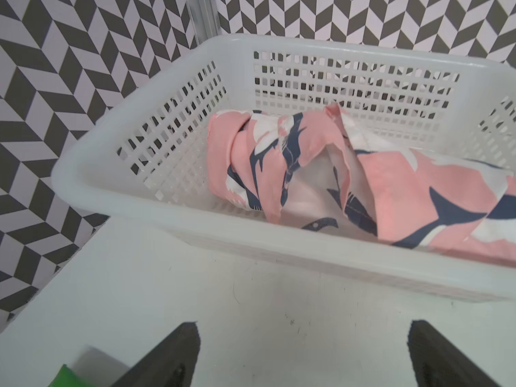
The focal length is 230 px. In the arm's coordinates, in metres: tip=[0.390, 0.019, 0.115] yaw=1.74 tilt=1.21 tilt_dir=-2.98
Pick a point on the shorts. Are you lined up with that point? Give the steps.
Shorts: at (388, 197)
Going straight down, the gripper lands at: (281, 363)
Offset right in the picture: about 0.067 m
Offset up in the picture: about 0.072 m
Picture right, in the arm's axes = (cos(yaw), sin(yaw)) = (cos(1.74), sin(1.74)) = (-0.168, 0.986)
Picture up, in the arm's axes = (-sin(yaw), cos(yaw)) = (-0.986, -0.168)
Move = offset right * picture right + offset up * picture up = 0.067 * (-0.168, 0.986) + 0.072 * (-0.986, -0.168) = (-0.082, 0.054) m
New position = tip + move = (0.390, 0.019) + (-0.082, 0.054) = (0.308, 0.073) m
Length of the move = sqrt((-0.082)^2 + 0.054^2) = 0.098 m
Lined up (within 0.02 m)? 0.098 >= 0.02, so no
